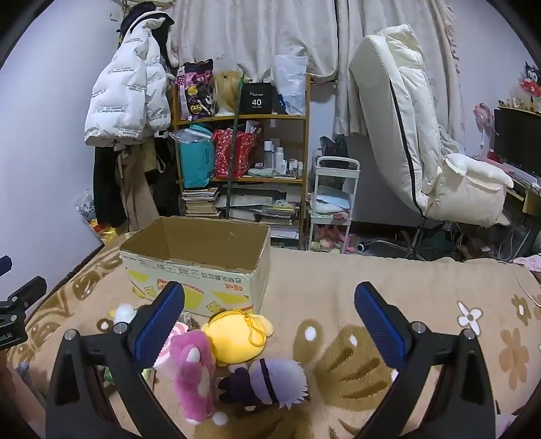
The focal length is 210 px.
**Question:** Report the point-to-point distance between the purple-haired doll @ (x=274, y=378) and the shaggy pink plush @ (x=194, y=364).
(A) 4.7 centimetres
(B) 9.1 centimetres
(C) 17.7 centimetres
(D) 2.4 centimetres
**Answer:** (B) 9.1 centimetres

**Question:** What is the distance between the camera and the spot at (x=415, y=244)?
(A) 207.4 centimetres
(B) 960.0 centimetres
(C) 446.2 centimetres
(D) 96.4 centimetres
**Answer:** (D) 96.4 centimetres

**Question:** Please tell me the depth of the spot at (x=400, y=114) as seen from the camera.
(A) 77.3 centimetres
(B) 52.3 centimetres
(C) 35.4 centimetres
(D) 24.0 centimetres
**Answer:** (B) 52.3 centimetres

